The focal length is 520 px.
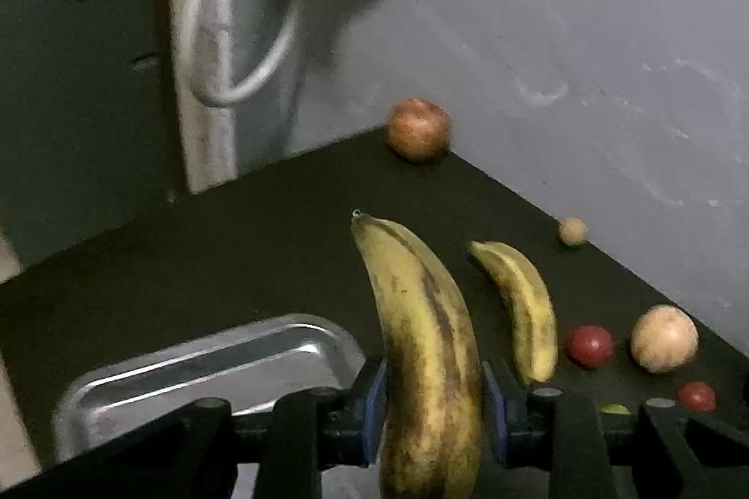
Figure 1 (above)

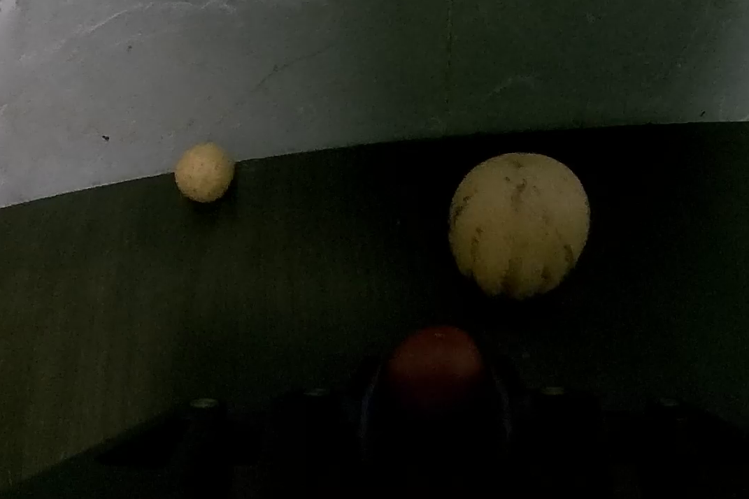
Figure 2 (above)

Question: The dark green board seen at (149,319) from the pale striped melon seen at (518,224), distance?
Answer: about 5.8 in

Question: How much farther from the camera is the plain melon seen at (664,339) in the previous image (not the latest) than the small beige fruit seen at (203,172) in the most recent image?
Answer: 5.9 in

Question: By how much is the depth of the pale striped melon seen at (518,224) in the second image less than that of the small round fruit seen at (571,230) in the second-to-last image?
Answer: 11.7 in

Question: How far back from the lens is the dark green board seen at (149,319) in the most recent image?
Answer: about 7.3 in

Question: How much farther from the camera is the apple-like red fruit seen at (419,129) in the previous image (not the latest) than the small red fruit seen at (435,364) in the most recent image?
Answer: 14.3 in

